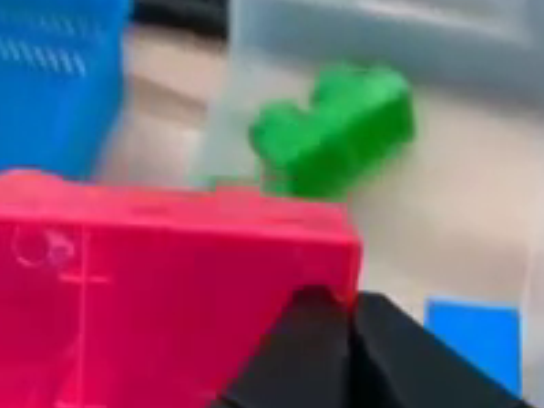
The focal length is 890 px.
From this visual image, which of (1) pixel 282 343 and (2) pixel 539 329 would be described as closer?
(1) pixel 282 343

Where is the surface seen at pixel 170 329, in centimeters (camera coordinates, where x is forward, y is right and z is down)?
(10.5, -1.2, 1.5)

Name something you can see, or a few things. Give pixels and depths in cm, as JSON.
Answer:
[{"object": "red brick", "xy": [83, 349], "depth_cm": 10.6}]

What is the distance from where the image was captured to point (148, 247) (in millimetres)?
103

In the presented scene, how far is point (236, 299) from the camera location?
104 mm

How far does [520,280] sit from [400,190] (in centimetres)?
6.0

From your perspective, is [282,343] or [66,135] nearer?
[282,343]

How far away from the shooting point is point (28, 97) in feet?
1.361

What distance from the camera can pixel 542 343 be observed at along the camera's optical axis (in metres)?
0.330

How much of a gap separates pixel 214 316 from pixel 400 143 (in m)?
0.277

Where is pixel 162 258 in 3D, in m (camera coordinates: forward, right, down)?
(0.103, -0.013, 0.006)

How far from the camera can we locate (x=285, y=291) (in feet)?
0.341

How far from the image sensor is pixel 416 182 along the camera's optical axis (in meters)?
0.370

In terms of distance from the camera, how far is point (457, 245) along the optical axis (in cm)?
35.5

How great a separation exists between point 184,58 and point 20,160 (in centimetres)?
9.0

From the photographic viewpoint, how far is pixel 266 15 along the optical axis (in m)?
0.356

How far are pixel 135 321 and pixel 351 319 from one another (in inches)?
1.02
